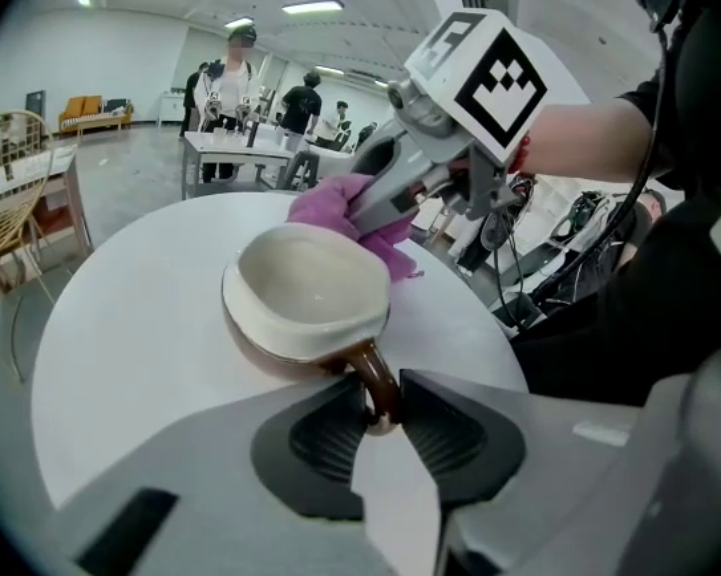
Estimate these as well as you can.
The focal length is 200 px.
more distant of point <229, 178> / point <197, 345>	Point <229, 178>.
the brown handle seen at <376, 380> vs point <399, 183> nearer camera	The brown handle seen at <376, 380>.
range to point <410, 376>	3.9 inches.
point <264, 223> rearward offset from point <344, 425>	6.2 inches.
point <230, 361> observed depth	5.0 inches.
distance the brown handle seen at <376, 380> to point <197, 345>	5.0 inches.
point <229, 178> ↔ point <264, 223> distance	58.7 inches.
